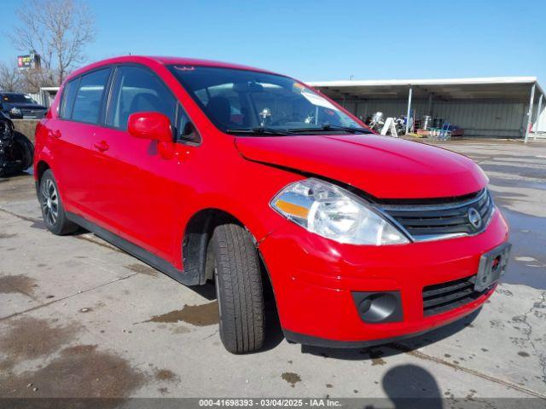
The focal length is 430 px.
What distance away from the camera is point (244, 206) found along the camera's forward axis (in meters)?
2.18

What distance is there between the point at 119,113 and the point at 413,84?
2903cm

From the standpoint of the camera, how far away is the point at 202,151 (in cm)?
253

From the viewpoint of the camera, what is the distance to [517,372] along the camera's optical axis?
7.75 feet

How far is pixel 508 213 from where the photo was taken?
6.11m

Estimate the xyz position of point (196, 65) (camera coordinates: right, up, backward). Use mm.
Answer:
(-564, 1031, -3186)

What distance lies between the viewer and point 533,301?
328 cm

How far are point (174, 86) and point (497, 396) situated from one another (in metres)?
2.57

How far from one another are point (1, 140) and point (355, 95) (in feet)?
107

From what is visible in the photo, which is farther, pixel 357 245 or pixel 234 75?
pixel 234 75

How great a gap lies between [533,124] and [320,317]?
41.0 meters

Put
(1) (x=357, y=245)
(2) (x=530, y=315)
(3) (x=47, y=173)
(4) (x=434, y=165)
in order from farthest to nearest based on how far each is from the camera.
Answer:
(3) (x=47, y=173)
(2) (x=530, y=315)
(4) (x=434, y=165)
(1) (x=357, y=245)

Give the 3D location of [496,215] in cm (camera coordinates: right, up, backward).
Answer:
(133, -6, -256)

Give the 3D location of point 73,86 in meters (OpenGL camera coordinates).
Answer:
(-2.00, 1.19, -4.33)

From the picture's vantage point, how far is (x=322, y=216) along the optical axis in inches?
77.2

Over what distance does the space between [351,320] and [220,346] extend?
3.22 ft

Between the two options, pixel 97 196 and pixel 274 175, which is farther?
pixel 97 196

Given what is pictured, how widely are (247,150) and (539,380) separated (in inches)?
78.0

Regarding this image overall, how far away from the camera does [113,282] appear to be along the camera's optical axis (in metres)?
3.46

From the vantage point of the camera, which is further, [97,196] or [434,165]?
[97,196]

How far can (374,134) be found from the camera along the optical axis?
3223mm

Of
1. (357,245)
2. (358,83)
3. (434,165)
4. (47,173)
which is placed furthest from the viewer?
(358,83)

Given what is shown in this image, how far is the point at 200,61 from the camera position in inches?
131
